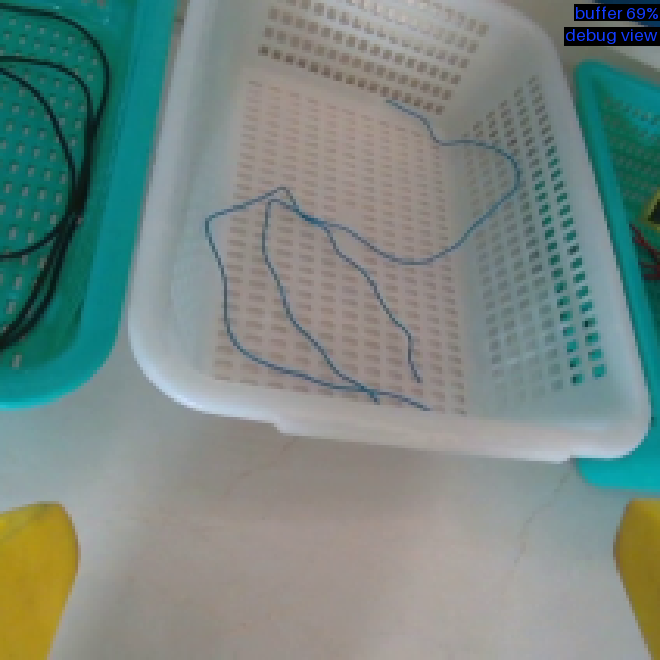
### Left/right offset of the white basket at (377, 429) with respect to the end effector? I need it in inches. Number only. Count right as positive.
0.6

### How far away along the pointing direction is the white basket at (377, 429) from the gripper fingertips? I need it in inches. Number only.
4.4

